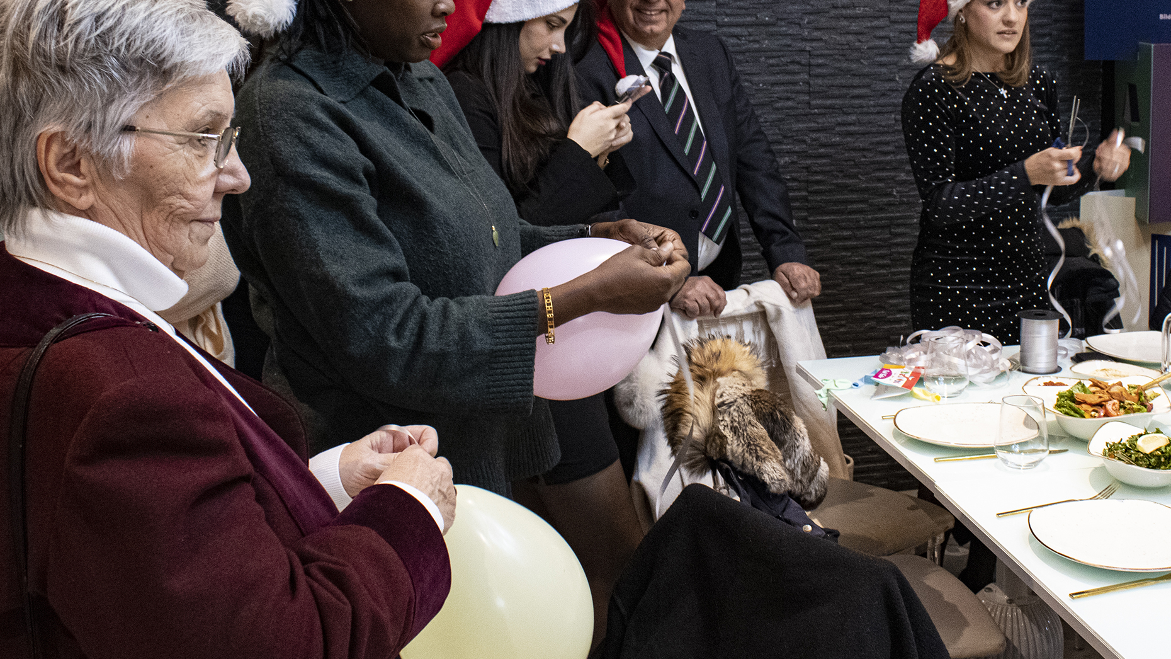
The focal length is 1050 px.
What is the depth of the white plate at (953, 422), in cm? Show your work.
Endpoints: (894, 424), (997, 424)
True size ~ 19.7 cm
Size in pixels = 997 - 894 = 103 px
Depth = focal length * true size / size in pixels = 1050 * 19.7 / 103 = 200.8 cm
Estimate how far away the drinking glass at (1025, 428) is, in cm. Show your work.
Endpoints: (1021, 395), (1021, 470)
True size ~ 12.6 cm
Size in pixels = 470 - 395 = 75 px
Depth = focal length * true size / size in pixels = 1050 * 12.6 / 75 = 176.4 cm
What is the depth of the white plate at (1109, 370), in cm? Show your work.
Endpoints: (1070, 366), (1159, 375)
True size ~ 18.9 cm
Size in pixels = sqrt((1159 - 1070)**2 + (375 - 366)**2) = 89 px
Depth = focal length * true size / size in pixels = 1050 * 18.9 / 89 = 223.0 cm
